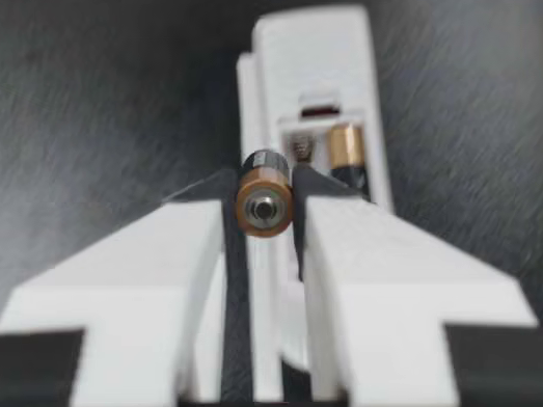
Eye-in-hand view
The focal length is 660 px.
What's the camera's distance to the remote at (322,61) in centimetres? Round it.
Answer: about 25 centimetres
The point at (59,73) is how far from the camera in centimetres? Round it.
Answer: about 29 centimetres
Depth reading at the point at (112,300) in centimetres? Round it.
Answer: about 7 centimetres
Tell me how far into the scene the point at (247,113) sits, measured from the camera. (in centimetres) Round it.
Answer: about 27 centimetres
